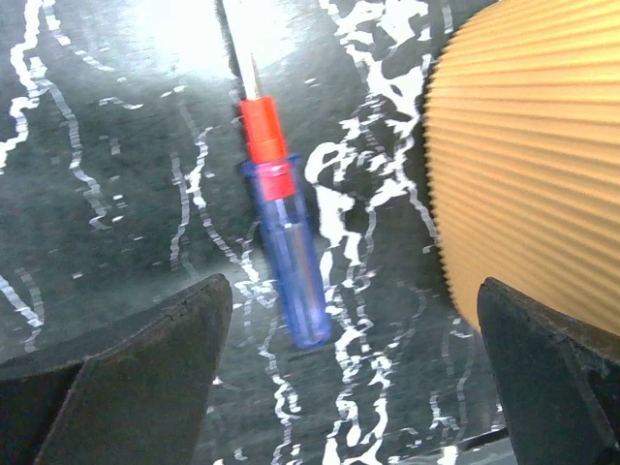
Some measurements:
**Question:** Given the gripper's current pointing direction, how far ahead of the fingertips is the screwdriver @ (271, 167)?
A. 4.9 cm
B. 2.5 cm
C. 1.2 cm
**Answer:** A. 4.9 cm

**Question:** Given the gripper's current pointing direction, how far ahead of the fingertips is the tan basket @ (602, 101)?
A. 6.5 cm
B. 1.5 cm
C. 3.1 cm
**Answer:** C. 3.1 cm

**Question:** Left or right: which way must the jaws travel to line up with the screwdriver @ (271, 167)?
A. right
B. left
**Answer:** B. left

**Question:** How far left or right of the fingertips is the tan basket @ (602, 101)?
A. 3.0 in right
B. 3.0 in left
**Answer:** A. 3.0 in right

